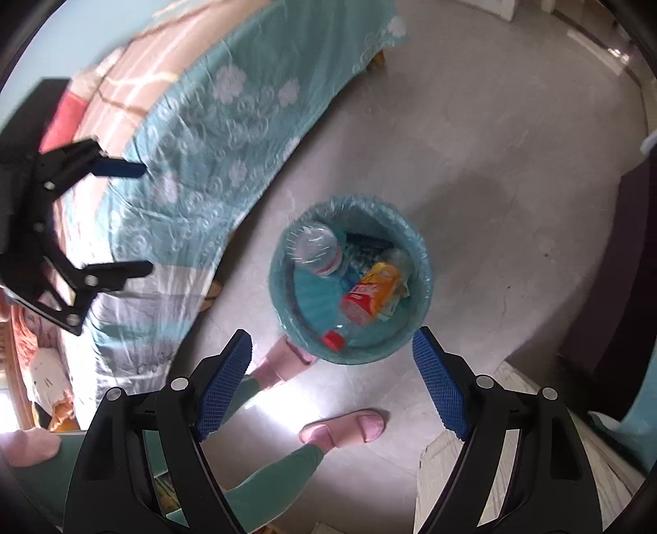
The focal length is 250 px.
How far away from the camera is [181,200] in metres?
0.347

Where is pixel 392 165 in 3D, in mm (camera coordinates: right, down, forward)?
(137, -235, 525)

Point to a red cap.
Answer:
(333, 341)

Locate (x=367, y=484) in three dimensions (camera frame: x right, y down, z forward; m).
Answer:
(0.093, 0.561, 0.472)

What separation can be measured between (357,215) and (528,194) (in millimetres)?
416

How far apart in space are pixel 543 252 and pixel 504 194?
0.508 ft

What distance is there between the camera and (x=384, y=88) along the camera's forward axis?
0.547 meters

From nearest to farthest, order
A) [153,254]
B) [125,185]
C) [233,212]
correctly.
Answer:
[125,185]
[153,254]
[233,212]

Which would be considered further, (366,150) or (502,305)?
(366,150)

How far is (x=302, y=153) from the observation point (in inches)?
23.78

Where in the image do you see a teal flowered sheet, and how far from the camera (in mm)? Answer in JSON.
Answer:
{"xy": [230, 123], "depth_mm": 332}

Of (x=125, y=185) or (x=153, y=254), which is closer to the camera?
(x=125, y=185)

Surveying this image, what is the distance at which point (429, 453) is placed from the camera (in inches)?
17.06

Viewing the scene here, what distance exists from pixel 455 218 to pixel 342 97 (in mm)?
454

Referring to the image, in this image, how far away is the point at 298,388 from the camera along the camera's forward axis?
1.829 ft

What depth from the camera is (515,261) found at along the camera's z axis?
1.385 ft

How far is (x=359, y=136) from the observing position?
558 millimetres

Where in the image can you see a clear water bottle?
(314, 247)

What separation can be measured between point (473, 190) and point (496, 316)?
0.271 metres

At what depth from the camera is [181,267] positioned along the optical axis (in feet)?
1.407
